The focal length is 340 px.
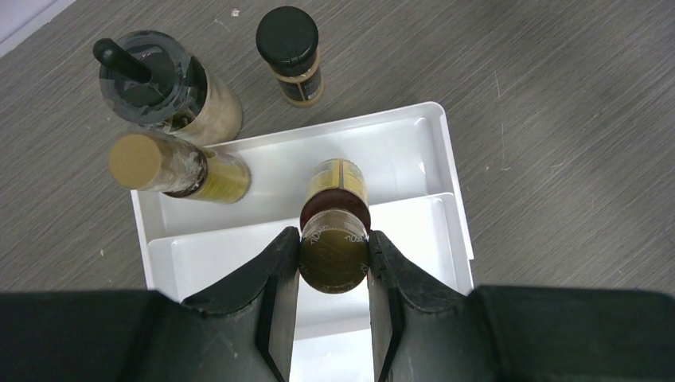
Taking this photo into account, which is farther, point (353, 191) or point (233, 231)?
point (233, 231)

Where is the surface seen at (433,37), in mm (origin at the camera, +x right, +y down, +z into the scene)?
(92, -149, 326)

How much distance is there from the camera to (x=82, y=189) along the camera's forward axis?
326 millimetres

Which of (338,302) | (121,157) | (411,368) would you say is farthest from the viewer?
(338,302)

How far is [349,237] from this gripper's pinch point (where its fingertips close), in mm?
18

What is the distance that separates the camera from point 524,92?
1.062ft

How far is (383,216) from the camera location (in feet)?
1.047

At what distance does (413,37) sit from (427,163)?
0.122 m

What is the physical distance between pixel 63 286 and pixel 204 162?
0.231 m

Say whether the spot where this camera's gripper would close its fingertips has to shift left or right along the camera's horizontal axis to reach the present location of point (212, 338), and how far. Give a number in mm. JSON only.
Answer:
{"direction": "left", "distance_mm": 16}

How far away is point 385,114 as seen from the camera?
11.37 inches

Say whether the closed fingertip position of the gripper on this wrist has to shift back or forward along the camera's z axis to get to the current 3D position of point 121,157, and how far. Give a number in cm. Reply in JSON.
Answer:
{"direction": "forward", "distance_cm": 2.3}

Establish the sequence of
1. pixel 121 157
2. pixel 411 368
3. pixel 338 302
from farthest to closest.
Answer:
1. pixel 338 302
2. pixel 121 157
3. pixel 411 368

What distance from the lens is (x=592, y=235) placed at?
1.045ft

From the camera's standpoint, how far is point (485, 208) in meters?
0.321

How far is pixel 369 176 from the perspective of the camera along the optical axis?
1.054 feet

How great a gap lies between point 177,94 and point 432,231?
0.236 metres

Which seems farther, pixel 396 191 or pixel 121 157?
pixel 396 191

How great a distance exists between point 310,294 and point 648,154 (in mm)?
343

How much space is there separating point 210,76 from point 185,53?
31 millimetres

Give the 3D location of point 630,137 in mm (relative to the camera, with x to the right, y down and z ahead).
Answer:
(277, -53, 321)

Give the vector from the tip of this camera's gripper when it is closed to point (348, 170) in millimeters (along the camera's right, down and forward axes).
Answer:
(9, -32, 63)

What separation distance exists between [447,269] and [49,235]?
37.8cm

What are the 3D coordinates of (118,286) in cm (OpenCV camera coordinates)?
(-20.8, 8.9, 32.4)

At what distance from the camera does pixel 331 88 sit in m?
0.326

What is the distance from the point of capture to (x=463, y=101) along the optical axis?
324 mm

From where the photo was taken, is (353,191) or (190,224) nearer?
(353,191)
